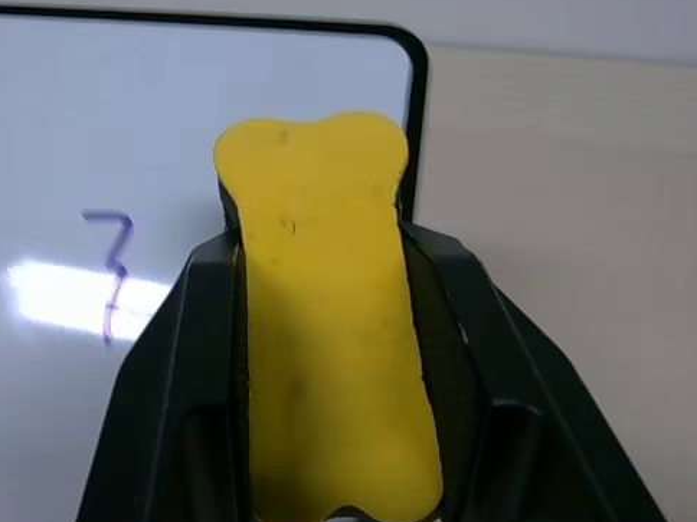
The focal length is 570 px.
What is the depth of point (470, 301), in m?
0.077
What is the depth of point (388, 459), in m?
0.078
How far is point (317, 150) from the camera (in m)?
0.104
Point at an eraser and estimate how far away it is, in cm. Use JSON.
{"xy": [326, 314], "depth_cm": 8.8}
